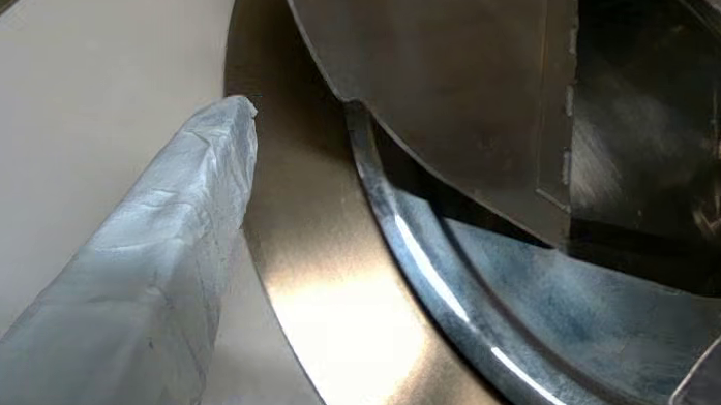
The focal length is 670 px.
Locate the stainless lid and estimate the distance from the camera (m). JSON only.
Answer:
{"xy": [583, 345], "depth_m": 0.182}

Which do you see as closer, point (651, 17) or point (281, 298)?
point (281, 298)

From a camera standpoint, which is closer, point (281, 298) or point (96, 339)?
point (96, 339)

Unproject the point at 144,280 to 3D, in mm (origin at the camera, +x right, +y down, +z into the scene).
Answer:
(-24, 9, 83)

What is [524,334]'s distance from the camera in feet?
0.577

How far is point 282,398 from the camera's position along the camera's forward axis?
0.161m

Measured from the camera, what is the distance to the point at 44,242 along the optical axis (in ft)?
0.514

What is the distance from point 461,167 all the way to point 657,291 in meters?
0.078

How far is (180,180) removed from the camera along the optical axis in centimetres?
10.0

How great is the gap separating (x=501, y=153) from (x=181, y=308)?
116 mm

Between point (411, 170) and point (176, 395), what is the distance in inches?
4.22

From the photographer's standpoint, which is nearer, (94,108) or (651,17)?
(94,108)

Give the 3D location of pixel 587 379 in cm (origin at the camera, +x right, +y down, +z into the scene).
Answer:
(6.1, 4.8, 17.7)

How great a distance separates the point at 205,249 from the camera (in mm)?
97

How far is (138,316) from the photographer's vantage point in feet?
0.255

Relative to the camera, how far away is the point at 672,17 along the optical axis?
231 mm

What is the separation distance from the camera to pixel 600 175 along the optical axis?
0.680ft

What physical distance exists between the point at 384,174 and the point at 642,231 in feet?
0.289
